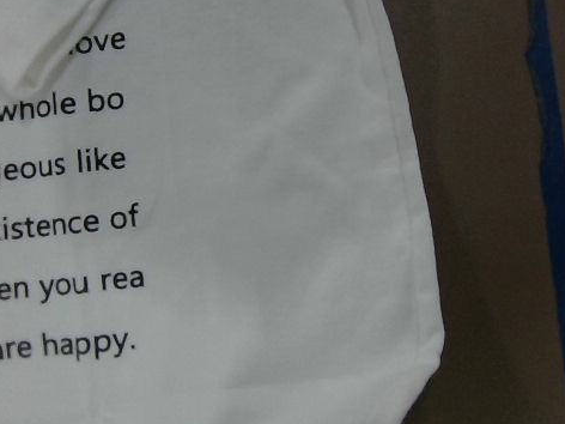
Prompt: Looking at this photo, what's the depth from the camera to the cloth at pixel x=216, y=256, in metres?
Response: Approximately 0.208 metres

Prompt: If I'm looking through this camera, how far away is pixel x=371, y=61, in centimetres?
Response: Approximately 19.8 centimetres

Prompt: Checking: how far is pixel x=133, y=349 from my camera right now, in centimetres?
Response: Approximately 21.1 centimetres

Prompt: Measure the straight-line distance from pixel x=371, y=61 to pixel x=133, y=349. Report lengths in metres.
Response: Approximately 0.138 metres

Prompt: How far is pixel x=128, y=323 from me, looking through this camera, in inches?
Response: Approximately 8.3 inches

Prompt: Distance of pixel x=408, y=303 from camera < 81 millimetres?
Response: No

